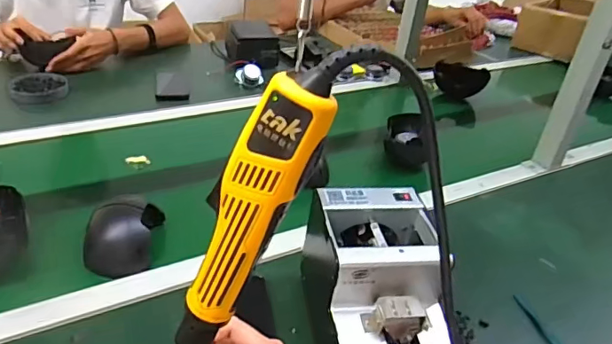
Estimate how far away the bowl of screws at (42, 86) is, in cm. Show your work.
Edge pixels: (8, 90), (68, 84)
Actual size: about 13.1 cm
Size in pixels = sqrt((68 - 8)^2 + (90 - 84)^2) = 60 px
Focal length: about 500 px
Distance = focal length * actual size / size in pixels = 500 * 13.1 / 60 = 109.2 cm
